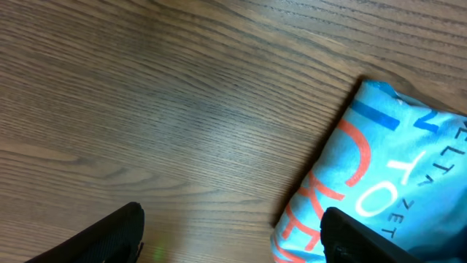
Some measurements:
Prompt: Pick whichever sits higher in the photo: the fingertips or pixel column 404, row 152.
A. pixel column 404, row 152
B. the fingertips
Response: A.

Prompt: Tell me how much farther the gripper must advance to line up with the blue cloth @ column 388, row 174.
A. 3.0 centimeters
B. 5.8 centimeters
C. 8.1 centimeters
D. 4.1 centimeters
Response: C.

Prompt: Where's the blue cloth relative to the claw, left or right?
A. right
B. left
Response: A.

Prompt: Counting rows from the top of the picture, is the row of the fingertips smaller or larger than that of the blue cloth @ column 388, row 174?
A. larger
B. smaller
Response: A.

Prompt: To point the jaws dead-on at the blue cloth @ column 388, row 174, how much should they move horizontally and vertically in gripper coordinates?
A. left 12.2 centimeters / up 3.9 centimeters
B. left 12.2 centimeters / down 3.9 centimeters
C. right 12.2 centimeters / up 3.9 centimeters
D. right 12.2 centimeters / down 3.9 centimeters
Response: D.

